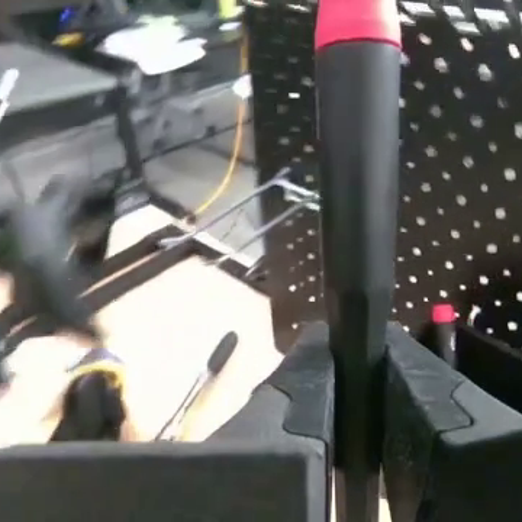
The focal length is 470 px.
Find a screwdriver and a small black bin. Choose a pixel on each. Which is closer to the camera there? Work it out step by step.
Screwdriver: pixel (357, 190), depth ~ 8.0 cm
Small black bin: pixel (496, 369), depth ~ 31.9 cm
Comparison: 8.0 < 31.9
Closer: screwdriver
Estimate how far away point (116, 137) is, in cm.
324.0
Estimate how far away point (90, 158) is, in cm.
301.9
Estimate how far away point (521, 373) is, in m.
0.31
